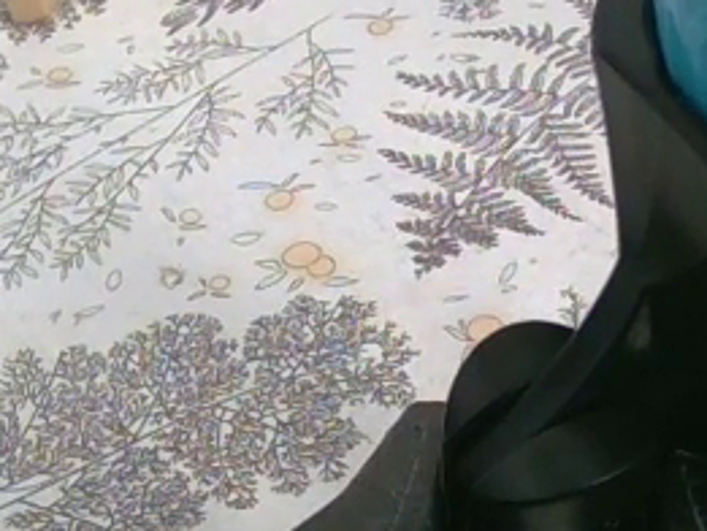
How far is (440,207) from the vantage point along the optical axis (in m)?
0.357

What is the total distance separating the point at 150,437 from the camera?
312 millimetres

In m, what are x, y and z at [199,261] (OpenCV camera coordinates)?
(-0.042, -0.001, 0.350)

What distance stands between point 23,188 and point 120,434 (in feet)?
0.327

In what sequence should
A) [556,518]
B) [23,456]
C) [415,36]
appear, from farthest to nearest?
[415,36]
[23,456]
[556,518]

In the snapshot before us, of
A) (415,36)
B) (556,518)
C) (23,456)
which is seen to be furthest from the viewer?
(415,36)

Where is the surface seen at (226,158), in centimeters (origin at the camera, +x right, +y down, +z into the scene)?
(-3.8, -3.3, 37.8)

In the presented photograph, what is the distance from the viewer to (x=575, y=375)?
114 millimetres

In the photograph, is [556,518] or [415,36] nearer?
[556,518]

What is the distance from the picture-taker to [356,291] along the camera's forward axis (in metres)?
0.338

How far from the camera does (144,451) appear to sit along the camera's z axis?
1.014 ft

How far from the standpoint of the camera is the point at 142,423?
12.41 inches

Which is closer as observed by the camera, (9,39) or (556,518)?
(556,518)

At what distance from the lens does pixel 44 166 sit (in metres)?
0.382

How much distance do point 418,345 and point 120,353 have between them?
0.262ft

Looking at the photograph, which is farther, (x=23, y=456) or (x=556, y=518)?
(x=23, y=456)

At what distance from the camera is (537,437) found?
115mm

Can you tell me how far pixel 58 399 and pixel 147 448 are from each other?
0.030 meters

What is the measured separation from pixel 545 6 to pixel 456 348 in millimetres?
157

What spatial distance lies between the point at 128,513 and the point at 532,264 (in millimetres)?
129

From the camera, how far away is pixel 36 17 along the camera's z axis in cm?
42.6

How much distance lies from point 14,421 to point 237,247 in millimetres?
76

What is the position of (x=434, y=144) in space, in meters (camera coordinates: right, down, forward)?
(0.027, -0.038, 0.375)
